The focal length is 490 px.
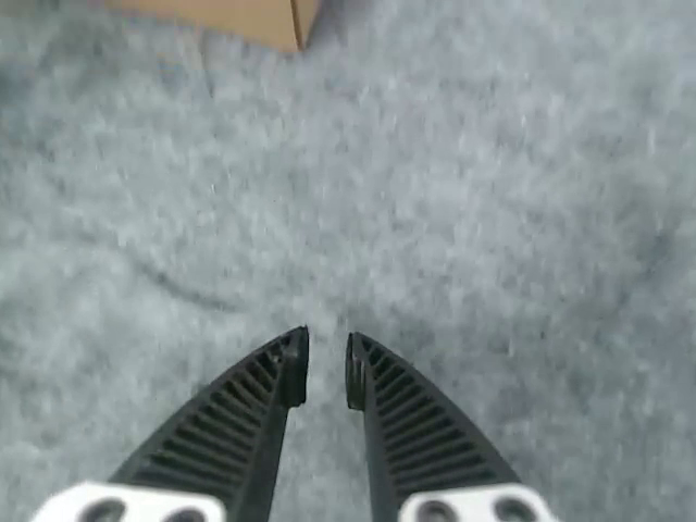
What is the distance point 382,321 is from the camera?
0.166m

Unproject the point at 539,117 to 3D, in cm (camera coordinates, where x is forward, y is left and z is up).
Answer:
(19.0, -7.0, 5.5)

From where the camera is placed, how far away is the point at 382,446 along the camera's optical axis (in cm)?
9.2

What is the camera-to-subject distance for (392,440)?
0.092m

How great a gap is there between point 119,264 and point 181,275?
21 millimetres

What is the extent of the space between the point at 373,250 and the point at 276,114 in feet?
0.209

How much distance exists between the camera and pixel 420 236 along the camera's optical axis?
17.6 cm

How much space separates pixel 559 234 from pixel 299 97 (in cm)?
10.9

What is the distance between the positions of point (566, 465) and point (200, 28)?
20.4cm

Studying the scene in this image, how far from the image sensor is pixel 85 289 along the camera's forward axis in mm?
164

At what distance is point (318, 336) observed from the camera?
16.4cm

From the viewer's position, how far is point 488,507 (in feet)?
0.242

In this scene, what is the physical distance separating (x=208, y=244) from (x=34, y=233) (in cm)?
5.9

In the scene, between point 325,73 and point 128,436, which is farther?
point 325,73

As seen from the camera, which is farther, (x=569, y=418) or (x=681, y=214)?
(x=681, y=214)

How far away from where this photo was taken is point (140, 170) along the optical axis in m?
0.176

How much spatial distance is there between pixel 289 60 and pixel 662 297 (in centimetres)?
16.2

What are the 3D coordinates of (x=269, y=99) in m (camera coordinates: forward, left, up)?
(0.186, 0.034, 0.061)

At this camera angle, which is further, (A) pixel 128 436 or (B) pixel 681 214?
(B) pixel 681 214

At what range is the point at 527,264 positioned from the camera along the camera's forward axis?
17.5 centimetres

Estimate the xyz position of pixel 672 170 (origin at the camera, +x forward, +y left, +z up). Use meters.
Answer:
(0.185, -0.118, 0.035)
